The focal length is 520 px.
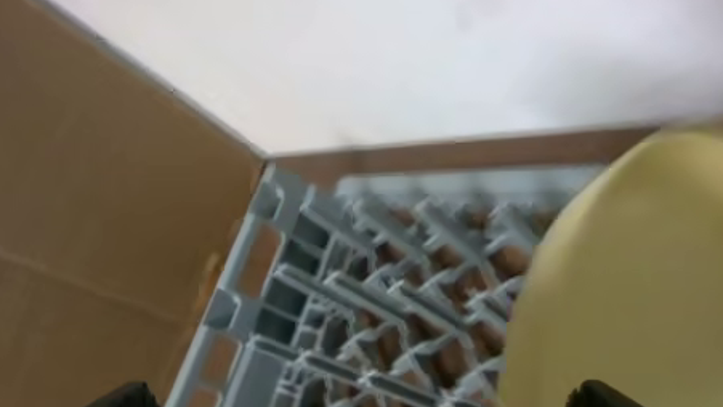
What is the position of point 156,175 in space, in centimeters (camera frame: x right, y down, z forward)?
(-21.7, -2.9, 55.0)

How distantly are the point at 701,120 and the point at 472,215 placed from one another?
0.508 feet

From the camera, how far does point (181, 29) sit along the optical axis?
17.71 inches

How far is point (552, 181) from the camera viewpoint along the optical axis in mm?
350

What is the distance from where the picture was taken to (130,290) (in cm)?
53.3

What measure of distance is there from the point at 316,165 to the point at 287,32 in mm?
189

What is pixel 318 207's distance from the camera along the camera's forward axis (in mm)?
451

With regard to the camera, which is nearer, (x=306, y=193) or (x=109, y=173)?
(x=306, y=193)

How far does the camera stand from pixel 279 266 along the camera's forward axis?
0.426 m

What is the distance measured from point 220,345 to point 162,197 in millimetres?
217

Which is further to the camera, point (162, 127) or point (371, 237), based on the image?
point (162, 127)

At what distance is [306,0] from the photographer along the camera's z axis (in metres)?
0.360

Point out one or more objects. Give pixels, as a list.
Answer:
- yellow plate (674, 306)

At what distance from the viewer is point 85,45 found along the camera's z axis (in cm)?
49.8

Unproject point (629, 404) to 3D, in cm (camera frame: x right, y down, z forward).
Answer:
(4.1, 3.1, 7.8)

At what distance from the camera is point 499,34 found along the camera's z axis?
1.058 feet

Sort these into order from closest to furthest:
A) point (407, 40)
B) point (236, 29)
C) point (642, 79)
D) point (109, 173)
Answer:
1. point (642, 79)
2. point (407, 40)
3. point (236, 29)
4. point (109, 173)

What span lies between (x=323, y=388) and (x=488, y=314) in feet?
0.477
